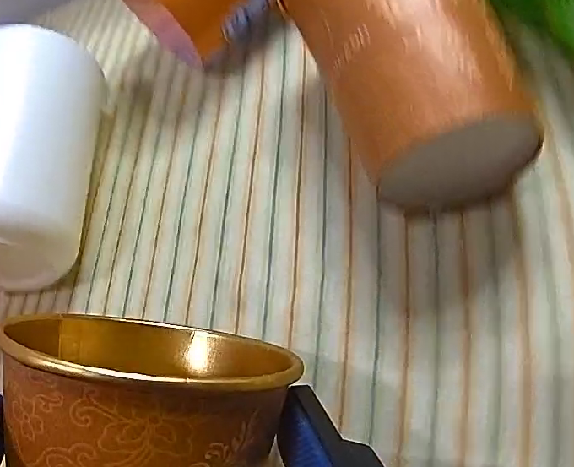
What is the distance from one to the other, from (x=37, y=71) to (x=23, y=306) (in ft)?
0.331

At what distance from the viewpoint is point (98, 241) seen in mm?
203

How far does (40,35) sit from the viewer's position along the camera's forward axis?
18.6cm

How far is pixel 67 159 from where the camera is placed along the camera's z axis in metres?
0.184

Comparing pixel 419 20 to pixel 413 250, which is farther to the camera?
pixel 413 250

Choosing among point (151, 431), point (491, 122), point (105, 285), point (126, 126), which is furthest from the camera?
point (126, 126)

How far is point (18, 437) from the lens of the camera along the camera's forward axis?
0.274 feet

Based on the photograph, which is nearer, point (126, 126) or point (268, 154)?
point (268, 154)

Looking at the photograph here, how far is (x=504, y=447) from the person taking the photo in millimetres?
126

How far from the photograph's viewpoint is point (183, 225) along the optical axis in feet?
0.629

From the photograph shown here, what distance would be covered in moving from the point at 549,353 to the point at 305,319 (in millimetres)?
77

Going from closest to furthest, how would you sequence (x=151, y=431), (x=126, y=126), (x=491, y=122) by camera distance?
(x=151, y=431), (x=491, y=122), (x=126, y=126)

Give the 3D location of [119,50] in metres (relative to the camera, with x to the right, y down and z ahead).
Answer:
(-0.085, -0.100, 0.257)

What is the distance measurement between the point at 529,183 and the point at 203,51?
5.25 inches

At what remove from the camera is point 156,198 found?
202mm

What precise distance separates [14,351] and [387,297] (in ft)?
0.356

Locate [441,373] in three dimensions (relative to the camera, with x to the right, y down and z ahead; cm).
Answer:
(4.6, 3.8, 14.1)

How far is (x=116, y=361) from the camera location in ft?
0.411

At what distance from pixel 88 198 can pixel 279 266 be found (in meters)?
0.099

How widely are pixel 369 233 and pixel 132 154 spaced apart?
0.112 meters

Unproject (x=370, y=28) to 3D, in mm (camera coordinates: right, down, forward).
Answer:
(25, -54, 131)

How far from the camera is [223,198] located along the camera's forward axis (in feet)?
0.628

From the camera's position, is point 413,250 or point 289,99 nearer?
point 413,250
